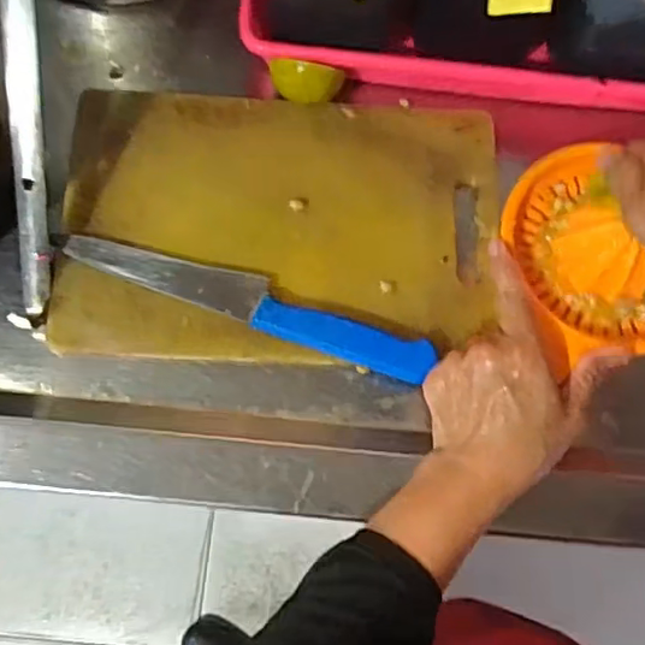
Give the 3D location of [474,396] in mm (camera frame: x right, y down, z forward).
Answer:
(85, 41, 383)

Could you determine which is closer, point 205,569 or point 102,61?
point 102,61

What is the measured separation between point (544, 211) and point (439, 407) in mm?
148

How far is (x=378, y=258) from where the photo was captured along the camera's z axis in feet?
1.501

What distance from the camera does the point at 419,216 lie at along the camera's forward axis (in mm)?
470

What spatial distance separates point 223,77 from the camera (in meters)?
0.503

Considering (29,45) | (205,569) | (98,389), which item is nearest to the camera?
(29,45)

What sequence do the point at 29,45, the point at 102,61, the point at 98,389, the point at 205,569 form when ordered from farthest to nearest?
the point at 205,569 → the point at 102,61 → the point at 98,389 → the point at 29,45

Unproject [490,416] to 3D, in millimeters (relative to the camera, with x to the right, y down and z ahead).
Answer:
(92, 52, 376)

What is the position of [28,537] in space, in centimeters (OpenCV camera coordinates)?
(-51.4, 37.5, 119.8)

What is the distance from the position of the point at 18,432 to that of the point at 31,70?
8.49 inches

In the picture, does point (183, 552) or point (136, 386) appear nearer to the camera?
point (136, 386)

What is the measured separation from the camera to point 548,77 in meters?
0.477

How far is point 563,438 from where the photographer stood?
1.241ft

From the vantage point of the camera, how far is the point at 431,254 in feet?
1.517

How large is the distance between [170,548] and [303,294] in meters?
0.926

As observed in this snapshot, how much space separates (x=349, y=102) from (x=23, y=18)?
0.217 metres

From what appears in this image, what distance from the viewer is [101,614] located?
1199 mm

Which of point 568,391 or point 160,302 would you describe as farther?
point 160,302

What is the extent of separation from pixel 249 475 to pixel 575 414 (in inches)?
7.50

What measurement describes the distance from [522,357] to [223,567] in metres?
0.985

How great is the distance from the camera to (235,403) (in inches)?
17.37

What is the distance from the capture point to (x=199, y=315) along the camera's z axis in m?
0.441
